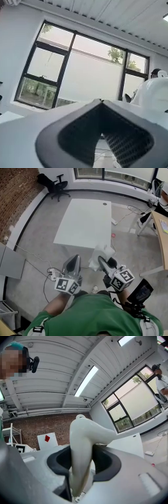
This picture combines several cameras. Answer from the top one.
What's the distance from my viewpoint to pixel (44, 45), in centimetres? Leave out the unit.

295.2

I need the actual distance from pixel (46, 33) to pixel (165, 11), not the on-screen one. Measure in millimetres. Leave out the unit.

3025

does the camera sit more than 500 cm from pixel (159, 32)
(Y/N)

N

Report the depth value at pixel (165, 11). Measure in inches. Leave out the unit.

69.0

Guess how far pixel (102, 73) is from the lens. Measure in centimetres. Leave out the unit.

335.3

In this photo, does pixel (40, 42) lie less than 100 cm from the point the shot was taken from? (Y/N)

N

